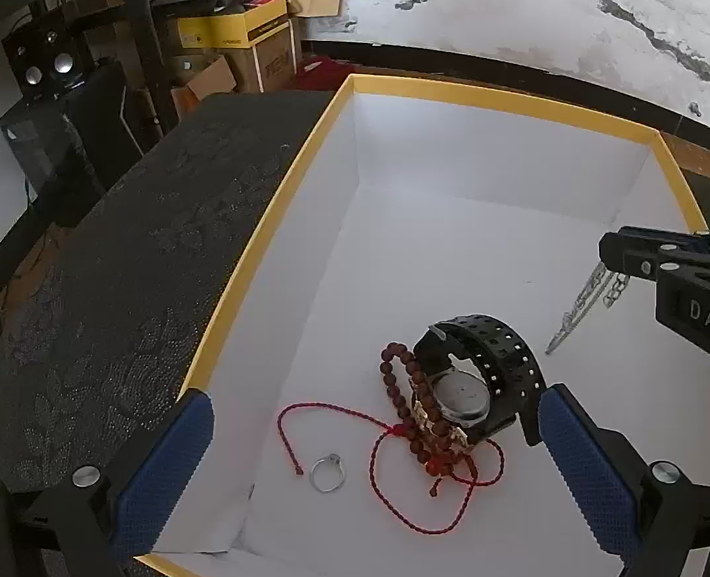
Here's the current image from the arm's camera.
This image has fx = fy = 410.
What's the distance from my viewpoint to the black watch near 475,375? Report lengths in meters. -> Estimated at 0.183 meters.
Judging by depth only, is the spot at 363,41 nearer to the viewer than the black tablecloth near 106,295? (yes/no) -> No.
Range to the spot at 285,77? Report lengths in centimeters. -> It's about 127.3 centimeters away.
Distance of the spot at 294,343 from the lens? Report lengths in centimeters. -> It's about 24.8 centimeters away.
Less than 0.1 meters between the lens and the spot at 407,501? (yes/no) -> No.
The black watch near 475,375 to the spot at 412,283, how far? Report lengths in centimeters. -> Approximately 10.9 centimeters.
